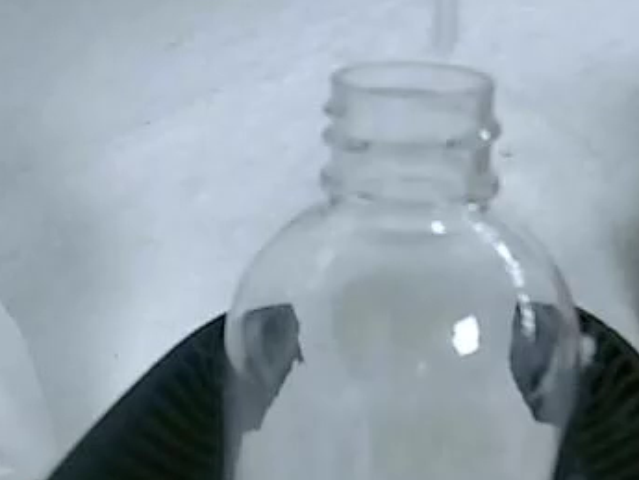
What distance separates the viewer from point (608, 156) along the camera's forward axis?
0.258 meters

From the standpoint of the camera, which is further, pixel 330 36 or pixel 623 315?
pixel 330 36

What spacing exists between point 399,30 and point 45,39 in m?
0.127

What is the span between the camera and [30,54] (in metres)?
0.307

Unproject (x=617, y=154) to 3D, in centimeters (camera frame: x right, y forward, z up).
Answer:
(9.5, 25.7, 2.7)

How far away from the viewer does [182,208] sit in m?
0.268

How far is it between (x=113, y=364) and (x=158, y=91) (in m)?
0.102

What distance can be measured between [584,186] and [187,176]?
0.126 meters

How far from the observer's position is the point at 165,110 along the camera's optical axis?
0.955 feet

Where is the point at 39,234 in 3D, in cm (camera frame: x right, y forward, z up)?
(-8.3, 26.4, 0.2)

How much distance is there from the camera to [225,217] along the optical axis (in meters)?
0.264

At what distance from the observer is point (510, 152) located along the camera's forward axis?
26.2cm

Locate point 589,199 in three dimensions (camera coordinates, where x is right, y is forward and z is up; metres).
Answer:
(0.083, 0.249, 0.012)

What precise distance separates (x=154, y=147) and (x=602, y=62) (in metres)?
0.157

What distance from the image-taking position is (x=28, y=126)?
0.938 ft

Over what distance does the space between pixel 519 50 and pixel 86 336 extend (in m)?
0.171

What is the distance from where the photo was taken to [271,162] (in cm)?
27.5

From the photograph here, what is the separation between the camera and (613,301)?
22.9 centimetres

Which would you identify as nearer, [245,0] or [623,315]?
[623,315]

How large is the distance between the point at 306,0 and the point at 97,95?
8.8 cm
